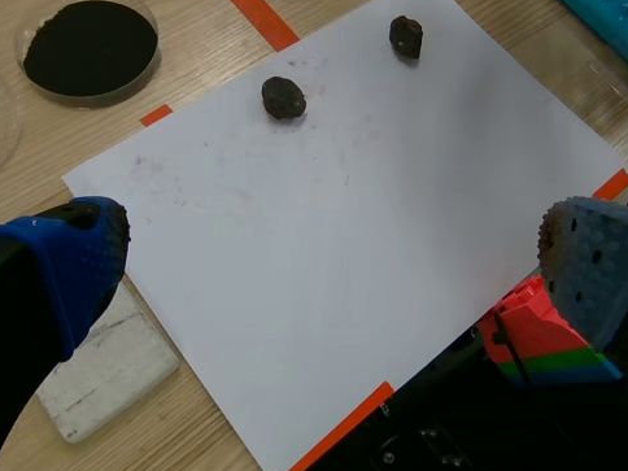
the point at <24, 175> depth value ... 29 cm.
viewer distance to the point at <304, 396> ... 27 cm.
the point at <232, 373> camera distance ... 27 cm.
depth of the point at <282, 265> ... 29 cm.
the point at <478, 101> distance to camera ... 35 cm.
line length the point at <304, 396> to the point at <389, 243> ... 10 cm.
